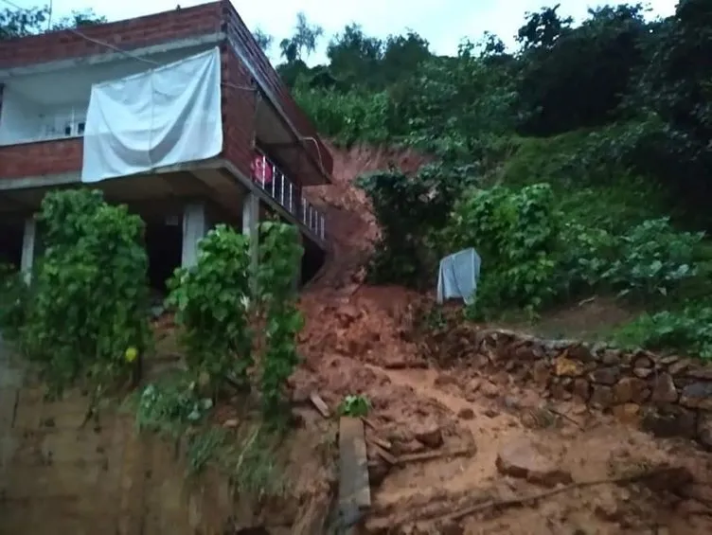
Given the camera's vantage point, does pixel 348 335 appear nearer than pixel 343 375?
No

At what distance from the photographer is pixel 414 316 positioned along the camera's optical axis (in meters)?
10.5

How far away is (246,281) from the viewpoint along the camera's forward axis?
7500 mm

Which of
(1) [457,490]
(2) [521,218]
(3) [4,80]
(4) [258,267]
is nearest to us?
(1) [457,490]

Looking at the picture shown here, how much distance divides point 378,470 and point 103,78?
794 cm

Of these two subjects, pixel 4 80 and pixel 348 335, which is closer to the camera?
pixel 348 335

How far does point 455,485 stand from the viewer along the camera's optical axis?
6.21 metres

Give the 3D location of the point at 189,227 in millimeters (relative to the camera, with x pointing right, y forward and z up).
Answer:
(-2503, 10906, 599)

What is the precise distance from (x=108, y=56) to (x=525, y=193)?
6.50 metres

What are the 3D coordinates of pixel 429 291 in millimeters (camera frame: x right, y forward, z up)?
(1193, 11766, -385)

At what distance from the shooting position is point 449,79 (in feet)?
56.6

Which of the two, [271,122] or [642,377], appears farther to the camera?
[271,122]

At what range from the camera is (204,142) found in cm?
975

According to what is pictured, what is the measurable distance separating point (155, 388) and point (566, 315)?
4.79 meters

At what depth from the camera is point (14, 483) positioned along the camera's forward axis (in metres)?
8.34

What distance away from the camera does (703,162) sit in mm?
9898

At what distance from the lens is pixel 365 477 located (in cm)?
620

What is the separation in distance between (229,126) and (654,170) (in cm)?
625

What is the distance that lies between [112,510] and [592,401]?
5.17 metres

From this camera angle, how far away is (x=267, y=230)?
7.38 meters

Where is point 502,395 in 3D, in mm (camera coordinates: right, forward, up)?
(1618, 8008, -1414)

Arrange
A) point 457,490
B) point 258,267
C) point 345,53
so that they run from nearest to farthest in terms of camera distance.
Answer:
point 457,490 → point 258,267 → point 345,53

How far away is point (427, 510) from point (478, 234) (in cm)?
500
